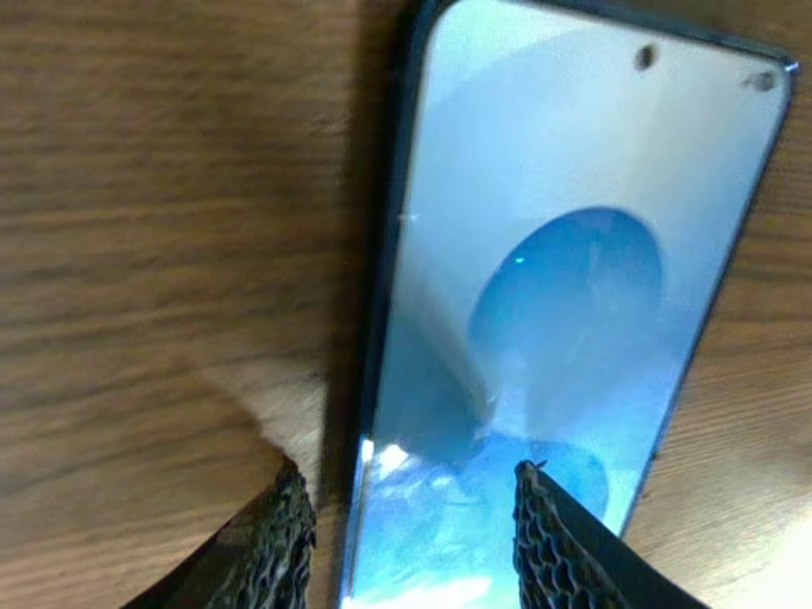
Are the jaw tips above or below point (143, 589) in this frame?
Above.
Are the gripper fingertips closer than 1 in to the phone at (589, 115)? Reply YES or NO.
NO.
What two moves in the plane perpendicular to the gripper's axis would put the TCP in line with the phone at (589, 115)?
1.0 in right; 2.4 in up.
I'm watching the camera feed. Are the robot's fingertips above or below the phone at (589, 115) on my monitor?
Below.
